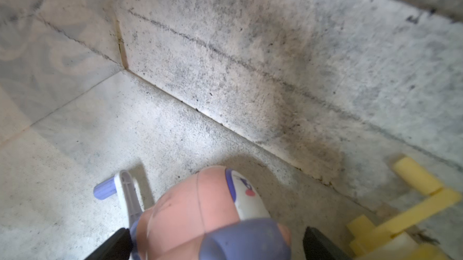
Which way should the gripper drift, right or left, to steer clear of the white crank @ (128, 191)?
right
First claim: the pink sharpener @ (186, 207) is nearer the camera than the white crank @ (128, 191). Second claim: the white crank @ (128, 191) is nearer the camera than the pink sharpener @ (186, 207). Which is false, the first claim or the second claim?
the second claim
